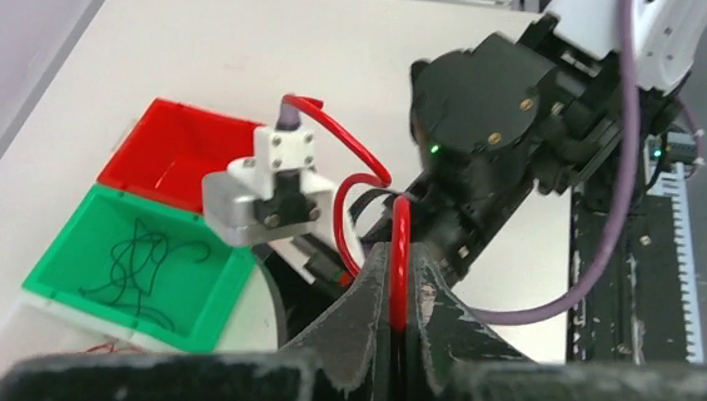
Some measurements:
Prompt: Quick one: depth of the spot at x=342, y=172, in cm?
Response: 65.6cm

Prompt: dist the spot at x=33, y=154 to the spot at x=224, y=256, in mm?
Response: 309mm

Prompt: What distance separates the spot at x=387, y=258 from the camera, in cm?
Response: 12.7cm

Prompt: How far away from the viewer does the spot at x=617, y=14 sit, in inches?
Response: 11.2in

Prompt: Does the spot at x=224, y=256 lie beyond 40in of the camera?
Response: Nope

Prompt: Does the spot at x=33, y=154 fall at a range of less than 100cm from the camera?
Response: Yep

